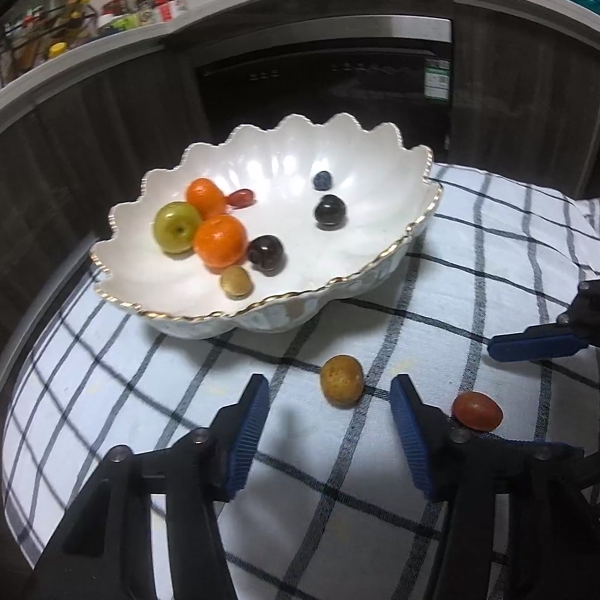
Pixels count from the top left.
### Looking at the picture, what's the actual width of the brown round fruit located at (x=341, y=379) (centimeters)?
2.3 centimeters.

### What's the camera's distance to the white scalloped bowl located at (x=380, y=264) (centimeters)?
13.4 centimeters.

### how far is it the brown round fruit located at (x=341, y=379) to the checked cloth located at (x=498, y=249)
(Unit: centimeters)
17.7 centimeters.

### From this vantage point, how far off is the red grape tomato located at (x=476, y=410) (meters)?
0.128 meters.

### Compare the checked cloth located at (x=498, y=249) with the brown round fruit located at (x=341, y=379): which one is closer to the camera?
The brown round fruit.

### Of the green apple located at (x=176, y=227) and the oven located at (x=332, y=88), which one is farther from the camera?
The oven.

